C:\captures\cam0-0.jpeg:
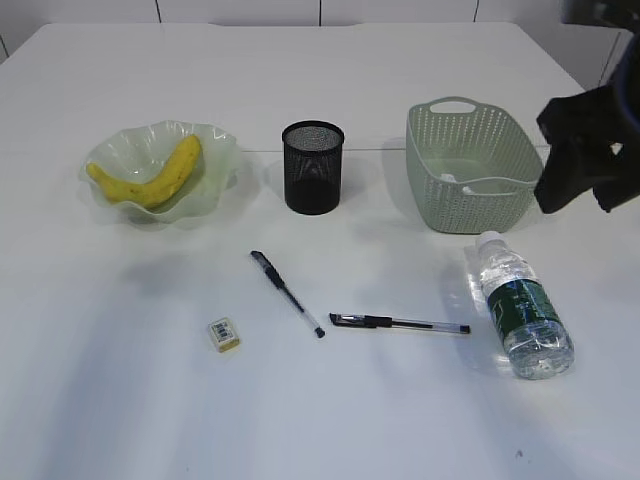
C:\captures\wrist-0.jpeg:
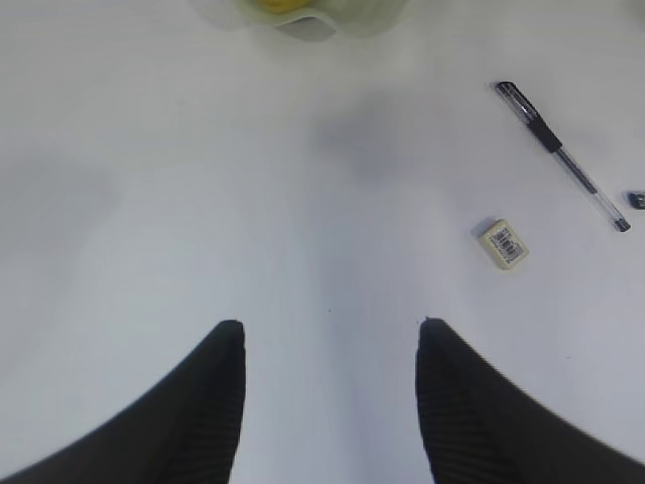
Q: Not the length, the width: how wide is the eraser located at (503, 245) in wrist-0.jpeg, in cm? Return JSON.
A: {"estimate_cm": 3.4}
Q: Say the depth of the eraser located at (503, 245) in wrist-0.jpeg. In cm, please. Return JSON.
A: {"estimate_cm": 36.3}
